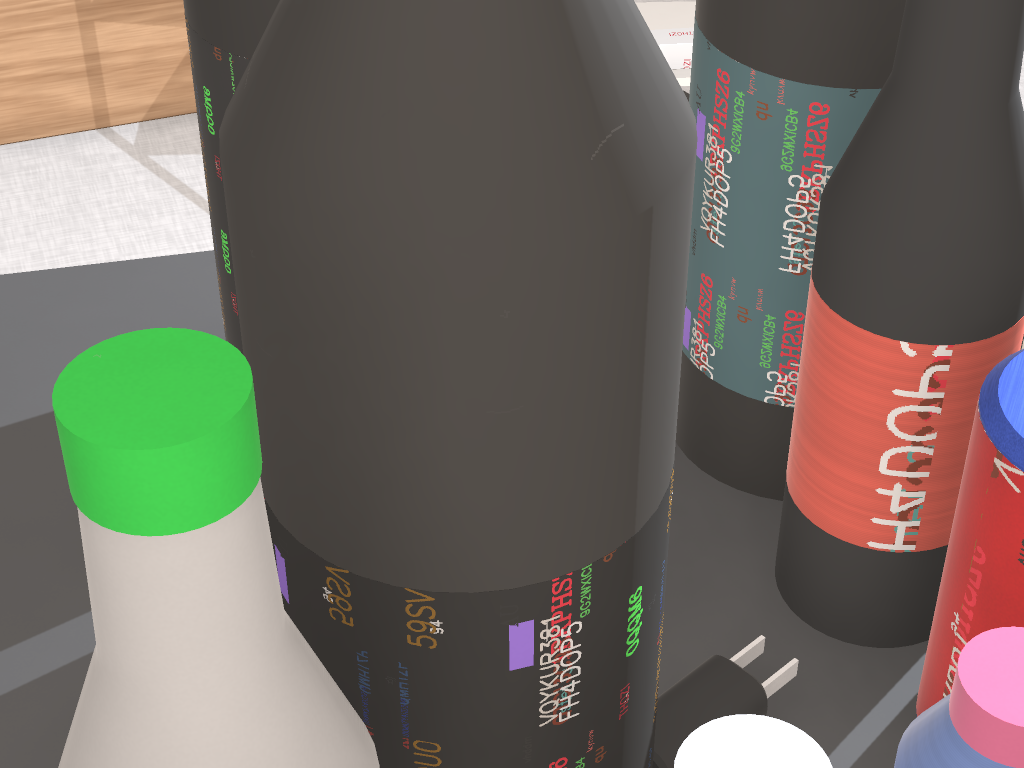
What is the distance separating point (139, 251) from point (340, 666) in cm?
203.9

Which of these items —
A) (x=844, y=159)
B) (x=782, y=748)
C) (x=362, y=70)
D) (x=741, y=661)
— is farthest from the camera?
(x=741, y=661)

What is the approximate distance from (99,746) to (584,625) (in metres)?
0.103

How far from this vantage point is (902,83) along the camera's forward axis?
45.1 centimetres

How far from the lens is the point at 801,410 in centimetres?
51.7

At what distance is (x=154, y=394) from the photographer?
26.8 centimetres

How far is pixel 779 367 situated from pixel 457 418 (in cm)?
26.4

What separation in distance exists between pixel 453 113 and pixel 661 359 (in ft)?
0.231

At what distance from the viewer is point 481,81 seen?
290 mm

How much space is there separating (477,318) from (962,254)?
196 mm

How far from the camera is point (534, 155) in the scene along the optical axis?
0.294 metres

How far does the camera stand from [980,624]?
463 millimetres

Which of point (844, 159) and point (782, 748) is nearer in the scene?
point (782, 748)

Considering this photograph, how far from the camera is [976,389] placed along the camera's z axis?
484 millimetres

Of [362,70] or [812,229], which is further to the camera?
[812,229]

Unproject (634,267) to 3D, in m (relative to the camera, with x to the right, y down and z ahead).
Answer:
(0.021, -0.020, 0.312)

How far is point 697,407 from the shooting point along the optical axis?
23.45 inches

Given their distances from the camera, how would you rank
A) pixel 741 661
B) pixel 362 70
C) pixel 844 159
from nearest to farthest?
pixel 362 70 < pixel 844 159 < pixel 741 661

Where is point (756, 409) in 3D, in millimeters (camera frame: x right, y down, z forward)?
(79, 8, 576)

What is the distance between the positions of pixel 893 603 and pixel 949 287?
0.115 metres

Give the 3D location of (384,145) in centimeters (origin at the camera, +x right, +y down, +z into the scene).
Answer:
(-2.1, -3.9, 29.3)

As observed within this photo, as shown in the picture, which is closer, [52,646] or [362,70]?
[362,70]

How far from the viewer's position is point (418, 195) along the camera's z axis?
0.293 metres
